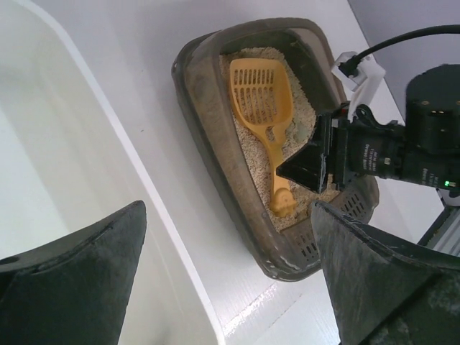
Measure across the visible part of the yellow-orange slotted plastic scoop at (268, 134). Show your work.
Real span ≈ 24.6 cm
Edges: (253, 58), (285, 216)
Apparent span = √((285 − 253)² + (216 − 58)²) = 161 px
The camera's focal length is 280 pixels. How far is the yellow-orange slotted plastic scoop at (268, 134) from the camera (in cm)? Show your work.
Distance from the camera = focal length × real span ÷ apparent span = 280 × 24.6 ÷ 161 = 42.8 cm
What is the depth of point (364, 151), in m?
0.305
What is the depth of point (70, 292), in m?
0.080
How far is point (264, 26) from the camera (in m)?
0.354
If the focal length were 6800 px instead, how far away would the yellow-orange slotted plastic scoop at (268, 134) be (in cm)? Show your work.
Distance from the camera = focal length × real span ÷ apparent span = 6800 × 24.6 ÷ 161 = 1039.0 cm
